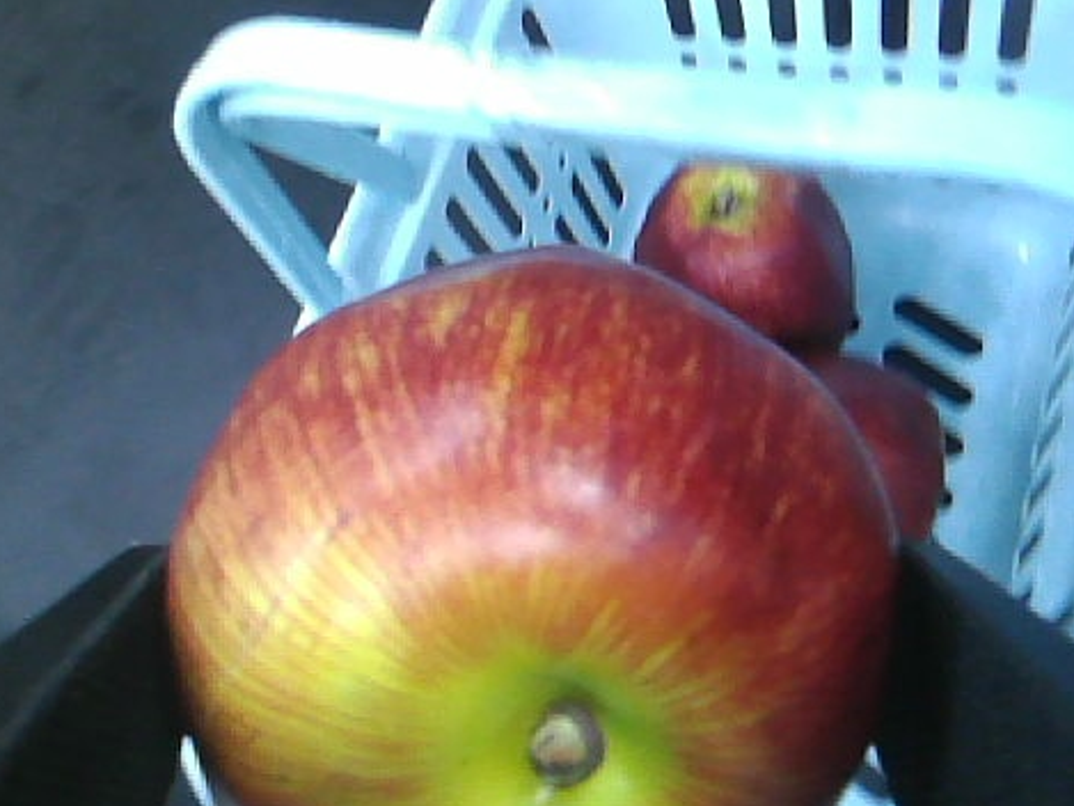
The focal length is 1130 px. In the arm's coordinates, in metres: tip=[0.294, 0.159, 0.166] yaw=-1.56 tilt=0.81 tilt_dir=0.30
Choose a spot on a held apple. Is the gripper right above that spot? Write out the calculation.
Held apple: at (537, 598)
Where the gripper would land: (530, 631)
Error right in the image: about 0.007 m
Error up in the image: about -0.001 m
Image right, in the arm's axes = (cos(yaw), sin(yaw)) = (cos(-1.56), sin(-1.56)) = (0.011, -1.000)
Image up, in the arm's axes = (-sin(yaw), cos(yaw)) = (1.000, 0.011)
Move = error right * image right + error up * image up = 0.007 * (0.011, -1.000) + (-0.001) * (1.000, 0.011) = (-0.001, -0.007) m
Goal = tip + move = (0.294, 0.159) + (-0.001, -0.007) = (0.293, 0.152) m
Length of the move = sqrt((-0.001)^2 + (-0.007)^2) = 0.007 m
Lined up (within 0.02 m)? 0.007 < 0.02, so yes
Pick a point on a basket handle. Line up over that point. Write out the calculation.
Basket handle: at (720, 106)
Where the gripper would land: (530, 631)
Error right in the image: about 0.022 m
Error up in the image: about 0.081 m
Image right, in the arm's axes = (cos(yaw), sin(yaw)) = (cos(-1.56), sin(-1.56)) = (0.011, -1.000)
Image up, in the arm's axes = (-sin(yaw), cos(yaw)) = (1.000, 0.011)
Move = error right * image right + error up * image up = 0.022 * (0.011, -1.000) + 0.081 * (1.000, 0.011) = (0.081, -0.021) m
Goal = tip + move = (0.294, 0.159) + (0.081, -0.021) = (0.375, 0.138) m
Length of the move = sqrt(0.081^2 + (-0.021)^2) = 0.084 m
Lined up to begin with (within 0.02 m)? 0.084 >= 0.02, so no
